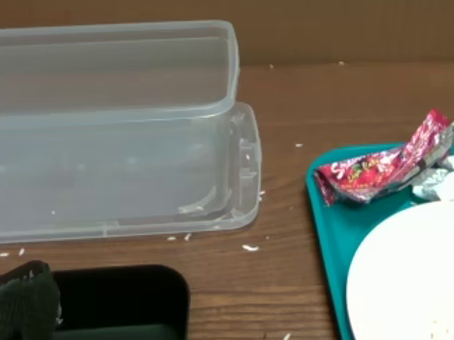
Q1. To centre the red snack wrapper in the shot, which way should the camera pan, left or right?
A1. right

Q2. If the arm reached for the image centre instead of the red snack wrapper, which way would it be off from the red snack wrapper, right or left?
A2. left

